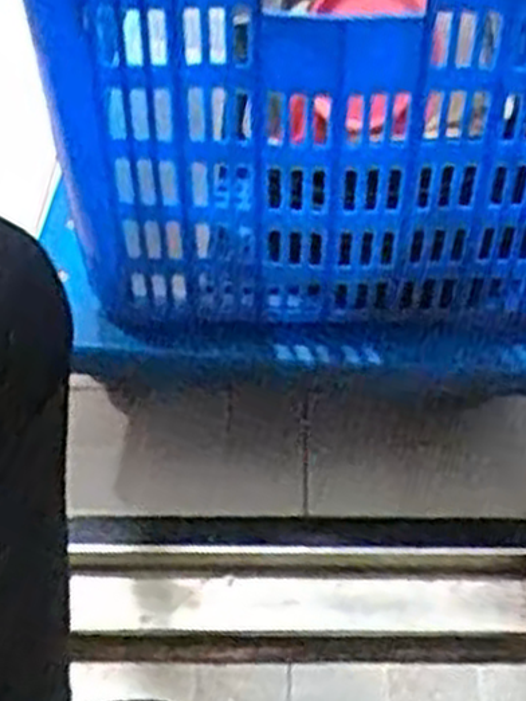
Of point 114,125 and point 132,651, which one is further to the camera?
point 132,651

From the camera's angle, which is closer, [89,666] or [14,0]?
[89,666]

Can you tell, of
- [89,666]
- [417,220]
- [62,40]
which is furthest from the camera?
[89,666]

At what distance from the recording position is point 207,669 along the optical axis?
0.852 meters

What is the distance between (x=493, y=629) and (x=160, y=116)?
473 millimetres

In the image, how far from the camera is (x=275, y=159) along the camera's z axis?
0.735 m

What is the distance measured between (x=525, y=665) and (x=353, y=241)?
0.365 metres

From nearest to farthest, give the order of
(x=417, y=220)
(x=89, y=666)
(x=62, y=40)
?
(x=62, y=40) → (x=417, y=220) → (x=89, y=666)

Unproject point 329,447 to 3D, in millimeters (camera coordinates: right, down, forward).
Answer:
(57, 84, 922)

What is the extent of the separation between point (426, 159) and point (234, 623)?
1.296ft

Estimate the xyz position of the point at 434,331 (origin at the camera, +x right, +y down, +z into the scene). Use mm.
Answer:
(137, -15, 853)

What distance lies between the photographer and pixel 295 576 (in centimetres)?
87.7

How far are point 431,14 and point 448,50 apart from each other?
43 millimetres

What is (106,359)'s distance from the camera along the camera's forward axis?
0.899 meters

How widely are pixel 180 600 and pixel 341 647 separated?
135 mm

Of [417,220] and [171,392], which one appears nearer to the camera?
[417,220]

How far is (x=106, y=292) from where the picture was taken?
0.845 m

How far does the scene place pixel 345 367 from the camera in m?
0.865

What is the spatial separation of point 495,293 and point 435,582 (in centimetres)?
24.0

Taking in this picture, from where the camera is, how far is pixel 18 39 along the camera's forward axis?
1712mm

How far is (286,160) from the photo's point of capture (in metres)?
0.736

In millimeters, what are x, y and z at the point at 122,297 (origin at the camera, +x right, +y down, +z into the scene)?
(-109, -41, 846)

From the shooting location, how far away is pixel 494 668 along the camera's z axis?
843 millimetres
